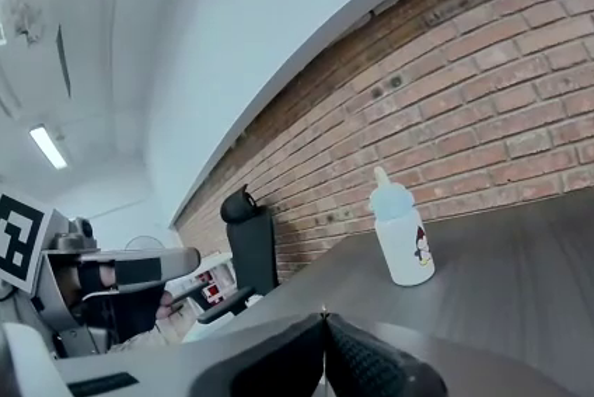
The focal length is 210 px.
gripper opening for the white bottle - 81 mm
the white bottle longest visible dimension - 218 mm
